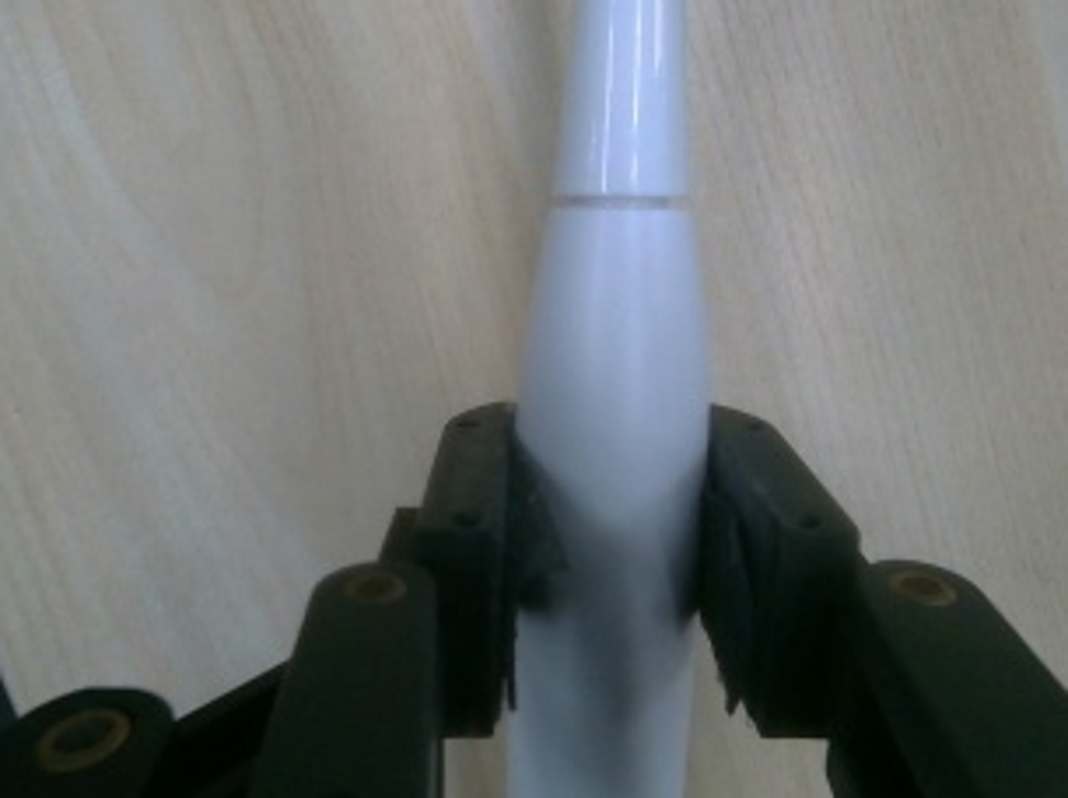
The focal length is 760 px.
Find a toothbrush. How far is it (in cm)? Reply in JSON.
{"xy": [611, 404], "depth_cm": 8.3}
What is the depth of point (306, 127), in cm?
12.0
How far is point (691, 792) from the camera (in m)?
0.138
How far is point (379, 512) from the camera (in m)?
0.130
